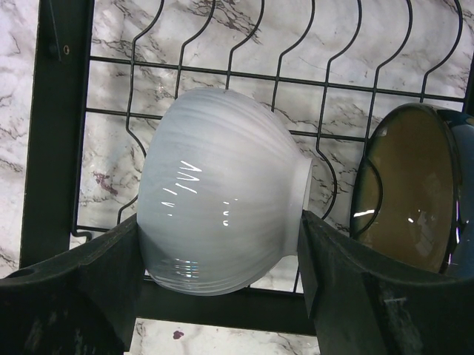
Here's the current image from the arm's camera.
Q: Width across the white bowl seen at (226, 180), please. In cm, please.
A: 6.8 centimeters
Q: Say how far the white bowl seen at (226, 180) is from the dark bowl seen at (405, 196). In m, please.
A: 0.138 meters
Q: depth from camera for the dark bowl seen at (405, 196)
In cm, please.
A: 19.0 centimeters
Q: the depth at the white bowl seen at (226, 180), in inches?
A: 4.4 inches
